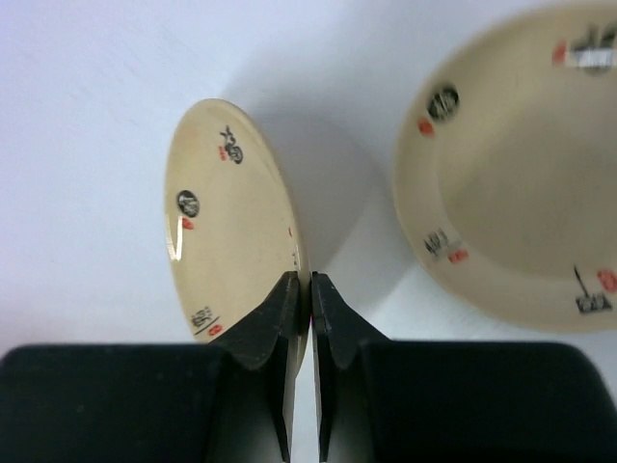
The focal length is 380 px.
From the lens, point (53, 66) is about 31.8 centimeters away.
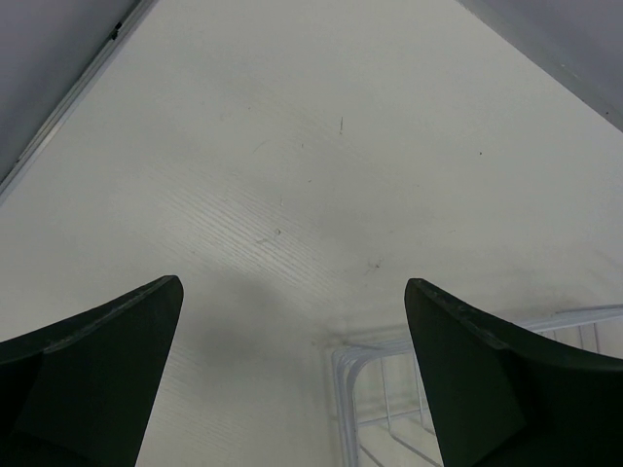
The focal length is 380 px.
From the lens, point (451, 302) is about 11.2 centimeters away.
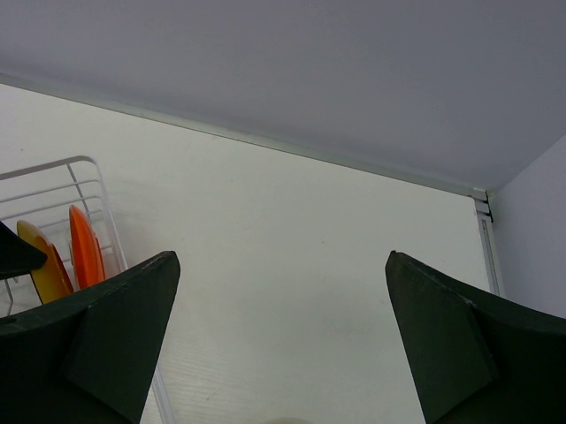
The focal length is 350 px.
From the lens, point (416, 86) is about 51.7 centimeters away.
